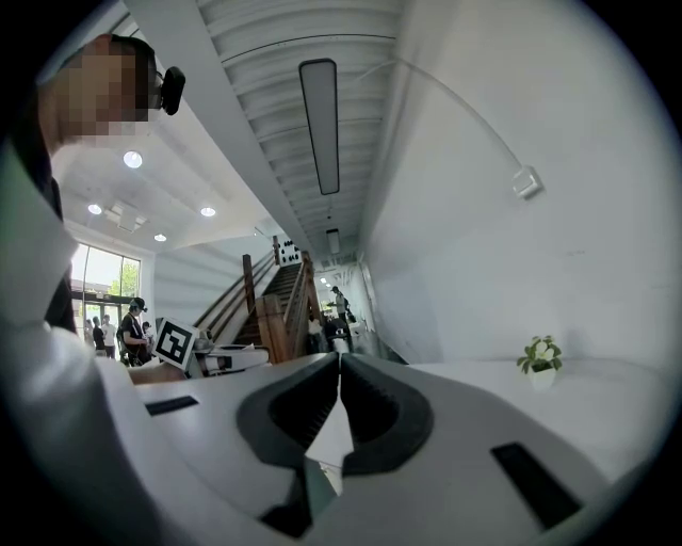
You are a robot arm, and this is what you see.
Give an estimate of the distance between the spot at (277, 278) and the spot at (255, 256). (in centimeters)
96.6 centimeters
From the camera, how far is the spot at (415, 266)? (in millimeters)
1406 millimeters
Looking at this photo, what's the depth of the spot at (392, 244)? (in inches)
73.1 inches
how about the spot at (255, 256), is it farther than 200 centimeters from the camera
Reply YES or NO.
YES
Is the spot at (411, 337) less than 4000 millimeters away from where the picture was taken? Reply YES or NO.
YES
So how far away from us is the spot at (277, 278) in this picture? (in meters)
4.788 meters
